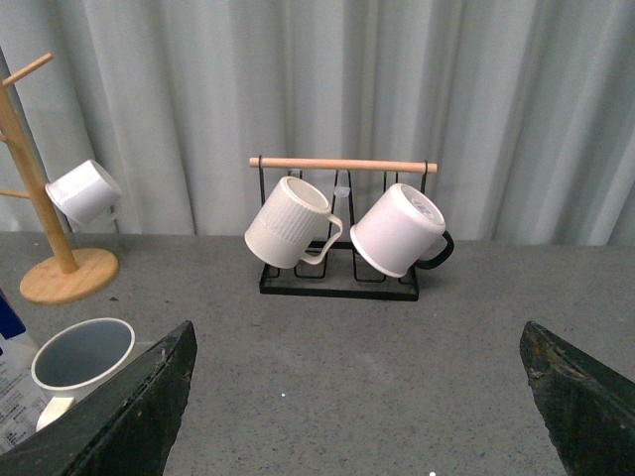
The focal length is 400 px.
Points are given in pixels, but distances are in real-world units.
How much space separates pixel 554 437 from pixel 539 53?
2.086ft

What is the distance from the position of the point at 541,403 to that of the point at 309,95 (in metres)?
0.57

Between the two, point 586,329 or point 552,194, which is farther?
point 552,194

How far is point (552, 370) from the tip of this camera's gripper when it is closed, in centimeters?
4.6

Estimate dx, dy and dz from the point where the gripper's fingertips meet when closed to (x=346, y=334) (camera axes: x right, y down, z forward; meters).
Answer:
(0.028, 0.092, 0.394)

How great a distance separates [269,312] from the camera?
1.739 feet

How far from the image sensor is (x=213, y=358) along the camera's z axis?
0.46 m

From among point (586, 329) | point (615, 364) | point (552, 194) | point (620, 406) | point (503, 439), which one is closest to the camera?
point (620, 406)

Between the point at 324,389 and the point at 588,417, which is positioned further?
the point at 324,389

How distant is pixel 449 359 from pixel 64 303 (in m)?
0.52

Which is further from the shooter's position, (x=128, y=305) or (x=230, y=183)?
(x=230, y=183)

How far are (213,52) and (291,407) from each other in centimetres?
47.7

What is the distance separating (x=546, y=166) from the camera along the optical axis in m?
0.64

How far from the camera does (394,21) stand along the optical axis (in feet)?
1.80

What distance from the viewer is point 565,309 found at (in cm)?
53.3

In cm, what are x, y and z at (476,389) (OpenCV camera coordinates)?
(17.1, 15.8, 42.2)

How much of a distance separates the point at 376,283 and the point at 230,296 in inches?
8.30

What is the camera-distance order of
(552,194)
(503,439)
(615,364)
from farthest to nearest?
(552,194)
(615,364)
(503,439)

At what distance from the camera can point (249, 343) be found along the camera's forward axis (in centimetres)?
48.1

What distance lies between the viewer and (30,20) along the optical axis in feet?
1.73

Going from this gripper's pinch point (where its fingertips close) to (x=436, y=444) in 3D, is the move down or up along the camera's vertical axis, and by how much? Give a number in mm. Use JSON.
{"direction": "down", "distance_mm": 168}

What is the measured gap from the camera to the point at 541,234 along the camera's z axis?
0.69m

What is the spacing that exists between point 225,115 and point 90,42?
0.21m

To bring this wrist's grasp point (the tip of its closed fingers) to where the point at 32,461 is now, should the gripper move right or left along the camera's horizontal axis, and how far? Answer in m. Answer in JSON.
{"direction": "left", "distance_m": 0.050}

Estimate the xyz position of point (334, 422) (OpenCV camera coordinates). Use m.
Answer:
(0.017, 0.178, 0.388)

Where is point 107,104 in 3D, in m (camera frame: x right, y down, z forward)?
(-0.318, -0.209, 0.592)

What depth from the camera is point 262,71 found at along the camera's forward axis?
566 mm
